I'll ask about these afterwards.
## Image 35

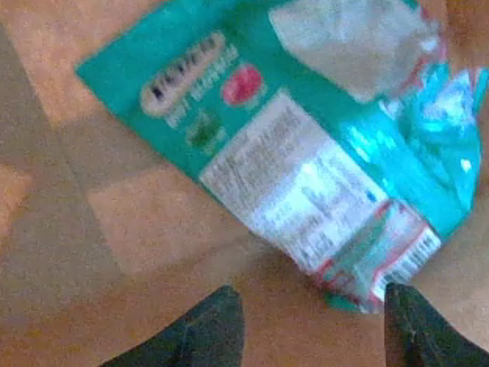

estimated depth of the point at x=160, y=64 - 26.3 cm
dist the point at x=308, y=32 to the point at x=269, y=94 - 3.1 cm
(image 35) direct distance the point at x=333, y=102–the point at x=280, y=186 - 4.0 cm
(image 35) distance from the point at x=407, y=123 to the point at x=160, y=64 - 10.4 cm
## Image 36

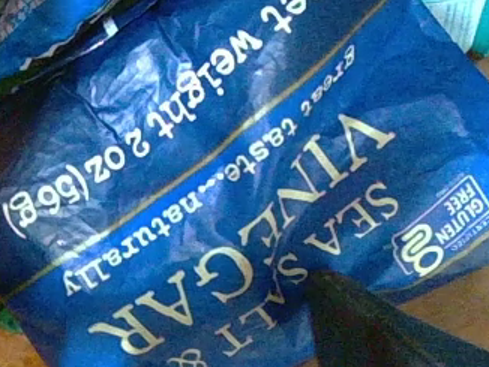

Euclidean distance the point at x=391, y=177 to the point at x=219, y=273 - 4.8 cm
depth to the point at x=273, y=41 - 13.9 cm
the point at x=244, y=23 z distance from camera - 13.8 cm
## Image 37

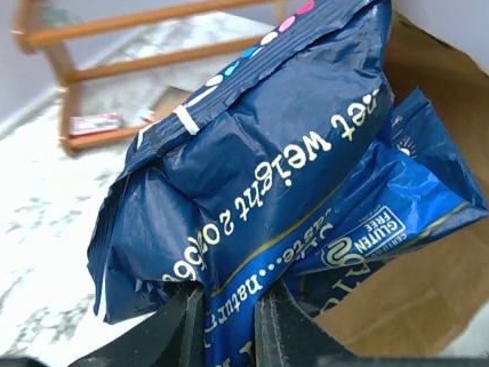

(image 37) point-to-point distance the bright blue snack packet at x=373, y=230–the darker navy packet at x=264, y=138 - 4.2 cm
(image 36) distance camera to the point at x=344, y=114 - 14.8 cm
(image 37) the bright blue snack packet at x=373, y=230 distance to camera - 12.5 cm
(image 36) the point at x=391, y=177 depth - 14.8 cm
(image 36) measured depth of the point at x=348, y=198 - 14.7 cm
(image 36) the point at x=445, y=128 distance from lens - 14.9 cm
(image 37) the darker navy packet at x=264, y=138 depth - 11.3 cm
